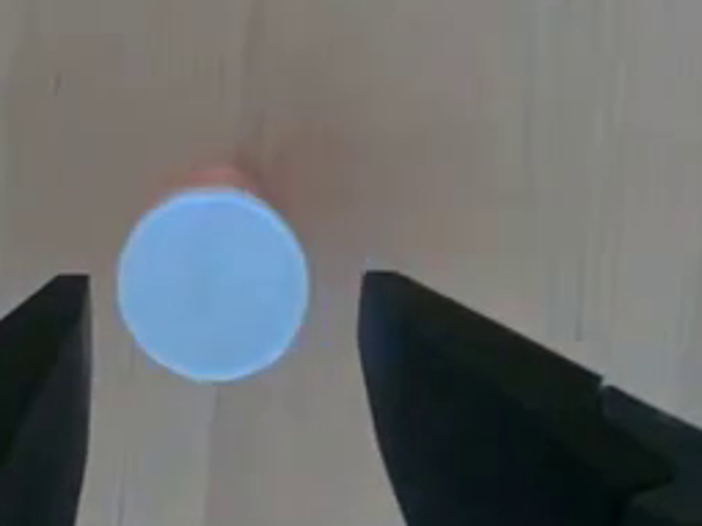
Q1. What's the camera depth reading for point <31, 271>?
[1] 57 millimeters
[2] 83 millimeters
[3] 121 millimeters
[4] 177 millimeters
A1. 4

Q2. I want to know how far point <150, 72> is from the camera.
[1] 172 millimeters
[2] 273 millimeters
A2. 1

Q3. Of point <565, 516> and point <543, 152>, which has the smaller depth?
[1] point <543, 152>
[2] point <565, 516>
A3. 2

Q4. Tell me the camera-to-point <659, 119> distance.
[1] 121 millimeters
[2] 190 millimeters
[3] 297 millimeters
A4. 2

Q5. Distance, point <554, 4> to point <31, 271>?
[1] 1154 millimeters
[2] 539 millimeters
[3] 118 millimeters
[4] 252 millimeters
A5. 3

